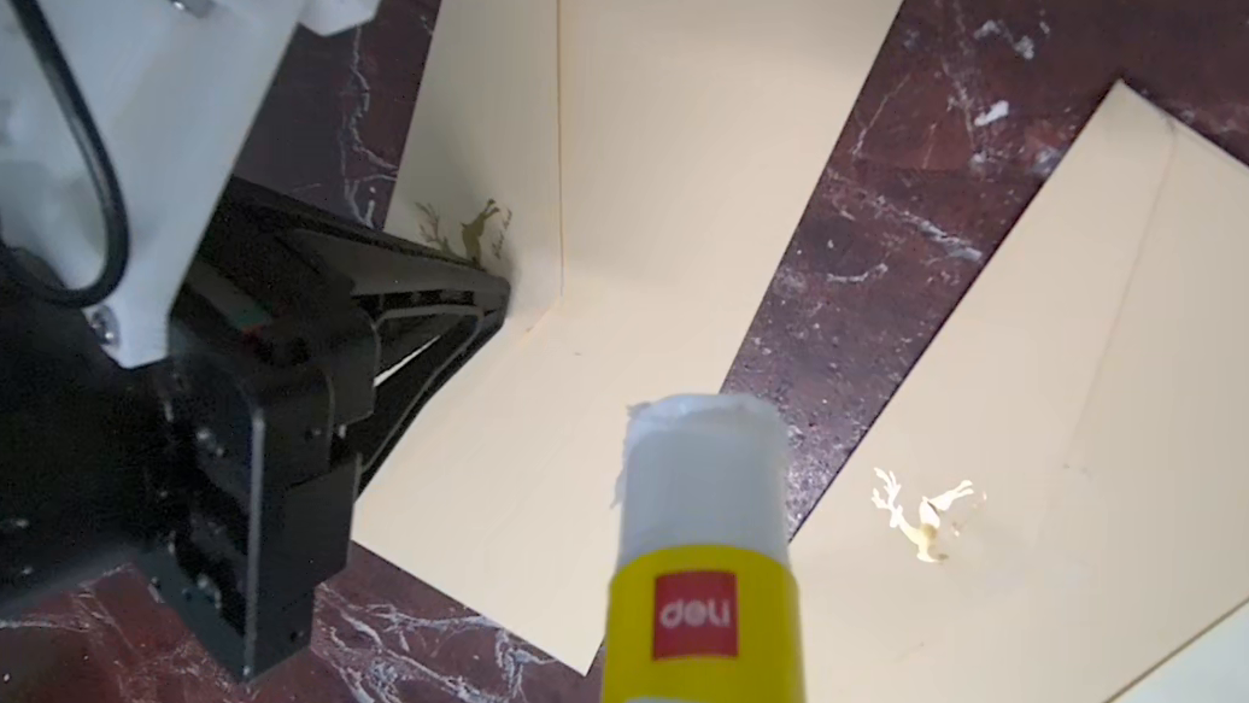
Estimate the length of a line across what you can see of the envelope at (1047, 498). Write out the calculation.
Actual span: about 10.2 cm
Edge pixels: (900, 390), (1214, 622)
Span in the image = sqrt((1214 - 900)^2 + (622 - 390)^2) = 390 px
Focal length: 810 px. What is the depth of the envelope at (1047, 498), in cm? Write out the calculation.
Depth = focal length * actual span / span in the image = 810 * 10.2 / 390 = 21.2 cm
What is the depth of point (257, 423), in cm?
12.7
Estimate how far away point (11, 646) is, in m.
0.342
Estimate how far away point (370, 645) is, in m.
0.294
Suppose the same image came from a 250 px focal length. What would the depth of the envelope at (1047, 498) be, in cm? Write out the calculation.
Depth = focal length * actual span / span in the image = 250 * 10.2 / 390 = 6.5 cm
